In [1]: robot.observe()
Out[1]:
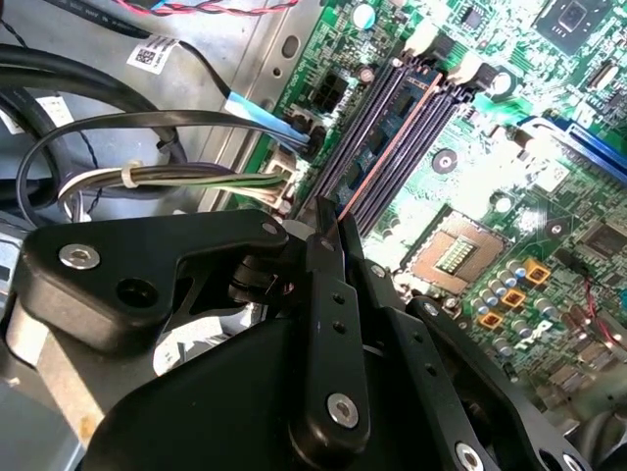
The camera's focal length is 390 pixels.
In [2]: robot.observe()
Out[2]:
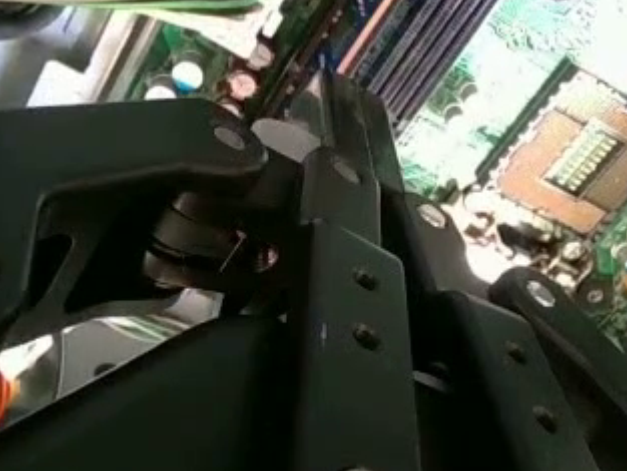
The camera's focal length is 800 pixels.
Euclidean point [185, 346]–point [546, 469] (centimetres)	3.6
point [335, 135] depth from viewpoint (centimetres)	13.3
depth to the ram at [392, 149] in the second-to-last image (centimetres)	17.0
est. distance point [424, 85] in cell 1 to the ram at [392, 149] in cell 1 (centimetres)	2.9
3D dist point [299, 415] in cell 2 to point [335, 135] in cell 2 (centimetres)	7.2
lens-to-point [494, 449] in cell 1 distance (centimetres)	8.5
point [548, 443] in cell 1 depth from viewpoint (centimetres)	8.0
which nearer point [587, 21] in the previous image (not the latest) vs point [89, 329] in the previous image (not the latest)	point [89, 329] in the previous image (not the latest)
